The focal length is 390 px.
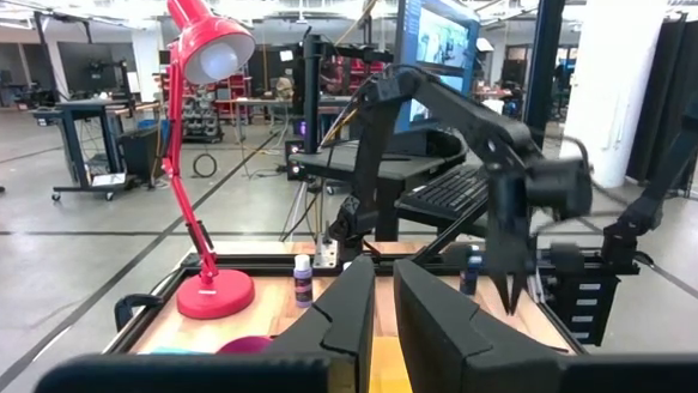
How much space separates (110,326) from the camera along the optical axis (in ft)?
5.621

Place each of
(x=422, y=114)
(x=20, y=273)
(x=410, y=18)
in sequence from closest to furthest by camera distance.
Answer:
(x=410, y=18), (x=422, y=114), (x=20, y=273)

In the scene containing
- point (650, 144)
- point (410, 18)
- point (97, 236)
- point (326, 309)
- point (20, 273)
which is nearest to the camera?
point (326, 309)

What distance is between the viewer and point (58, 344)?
1.604 meters

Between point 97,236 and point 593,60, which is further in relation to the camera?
point 593,60

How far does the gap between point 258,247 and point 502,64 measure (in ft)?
13.852

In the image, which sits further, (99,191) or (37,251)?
(99,191)

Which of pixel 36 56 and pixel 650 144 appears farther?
pixel 36 56

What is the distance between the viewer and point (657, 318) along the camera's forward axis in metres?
1.784

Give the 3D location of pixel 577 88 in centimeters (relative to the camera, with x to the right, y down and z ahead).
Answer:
(200.4, -94.8, 339.9)

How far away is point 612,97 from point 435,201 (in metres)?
3.025

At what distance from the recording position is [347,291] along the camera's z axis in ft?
0.269

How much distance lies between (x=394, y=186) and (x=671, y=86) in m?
3.177

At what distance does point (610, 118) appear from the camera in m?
3.229

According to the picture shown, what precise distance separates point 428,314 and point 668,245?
10.136ft

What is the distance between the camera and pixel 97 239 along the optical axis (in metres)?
2.436

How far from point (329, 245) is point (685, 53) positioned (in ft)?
11.396

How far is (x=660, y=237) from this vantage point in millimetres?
2493

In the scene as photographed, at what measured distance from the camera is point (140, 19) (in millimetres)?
4112

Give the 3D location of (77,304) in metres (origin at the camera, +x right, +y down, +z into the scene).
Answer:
(-1.319, 0.526, 1.845)

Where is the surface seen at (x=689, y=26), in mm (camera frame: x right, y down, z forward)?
(2506, -1247, 2871)

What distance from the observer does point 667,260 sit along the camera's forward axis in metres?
2.253

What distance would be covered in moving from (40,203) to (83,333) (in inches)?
70.97
